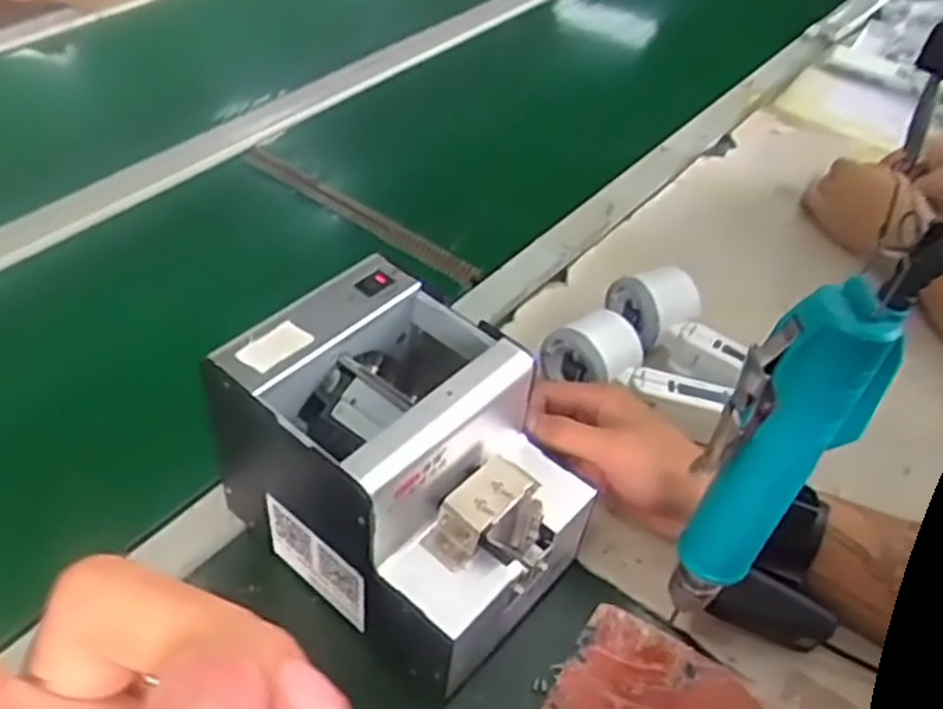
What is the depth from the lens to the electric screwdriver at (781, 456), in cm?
36.2
